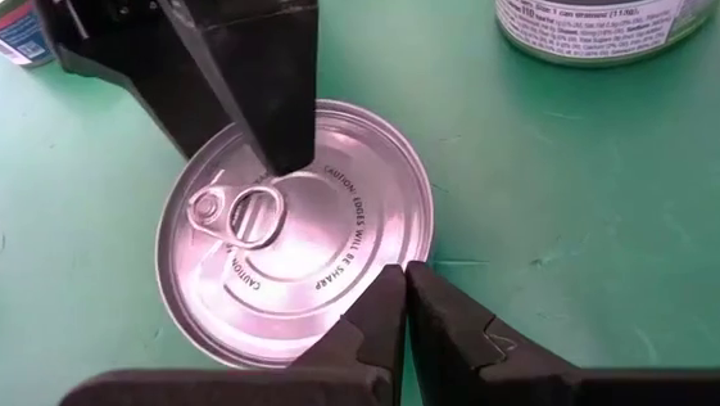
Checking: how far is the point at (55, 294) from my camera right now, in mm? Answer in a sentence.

In camera coordinates, the point at (55, 294) has a depth of 179mm.

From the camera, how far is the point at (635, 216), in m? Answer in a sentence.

From where the picture was taken, the point at (635, 216) is about 0.120m away.

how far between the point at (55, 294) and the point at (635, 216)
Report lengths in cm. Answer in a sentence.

The direct distance between the point at (55, 294) and the point at (635, 216) works out to 22.4cm.

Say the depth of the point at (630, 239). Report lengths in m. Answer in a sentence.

The distance from the camera to the point at (630, 239) is 0.118m.

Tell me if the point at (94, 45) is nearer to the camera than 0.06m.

nope

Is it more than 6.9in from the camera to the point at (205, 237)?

nope

